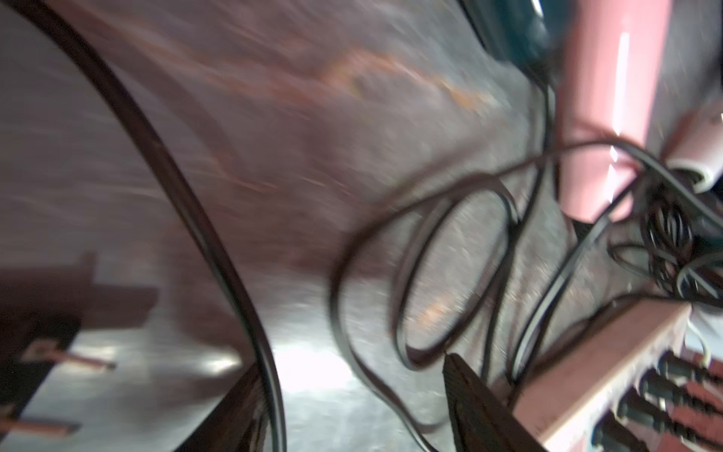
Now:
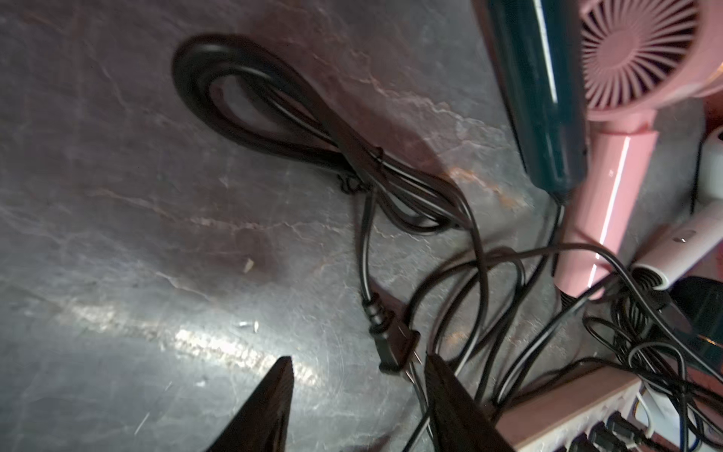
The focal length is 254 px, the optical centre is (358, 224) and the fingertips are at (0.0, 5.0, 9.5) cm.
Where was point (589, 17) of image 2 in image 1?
out of view
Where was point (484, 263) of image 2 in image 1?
[447, 199]
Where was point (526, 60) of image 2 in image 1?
out of view
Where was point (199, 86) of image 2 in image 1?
out of view
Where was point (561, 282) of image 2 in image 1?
[569, 204]
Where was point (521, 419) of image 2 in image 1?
[548, 392]
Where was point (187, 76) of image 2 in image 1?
out of view
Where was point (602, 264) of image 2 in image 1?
[623, 163]
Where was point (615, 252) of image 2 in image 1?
[638, 140]
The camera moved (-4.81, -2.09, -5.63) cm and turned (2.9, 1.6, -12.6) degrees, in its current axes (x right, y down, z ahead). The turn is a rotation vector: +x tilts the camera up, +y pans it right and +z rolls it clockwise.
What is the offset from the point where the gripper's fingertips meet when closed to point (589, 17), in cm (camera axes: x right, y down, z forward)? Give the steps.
In image 1: out of view, so can't triangulate
Depth ≈ 13.9 cm
Right of the camera ≈ 12.7 cm
Down from the camera ≈ -10.6 cm
From the fingertips = (right, down, depth) − fingertips = (12.7, -10.6, 13.9) − (0.0, 5.0, 9.5) = (12.7, -15.6, 4.4) cm
Between the fingers? no
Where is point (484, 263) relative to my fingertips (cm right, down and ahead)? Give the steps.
In image 1: (447, 199)
Lens distortion: small
Corrected for the turn = (447, 199) rotated by (-2.9, -1.6, 12.6) degrees = (441, 231)
Disparity in x = 441 − 484 = -43 px
Pixels from centre = 441 − 358 = 83 px
Depth = (focal length × move right − pixels from centre × move ahead) ÷ disparity = (254 × (-4.81) − 83 × (-5.63)) ÷ (-43) = (-1221.74 − (-467.29)) ÷ (-43) = -754.45 ÷ (-43) = 17.5 cm
Right of the camera ≈ 8.6 cm
Down from the camera ≈ 2.5 cm
From the fingertips = (right, down, depth) − fingertips = (8.6, 2.5, 17.5) − (0.0, 5.0, 9.5) = (8.6, -2.5, 8.0) cm
Between the fingers? no
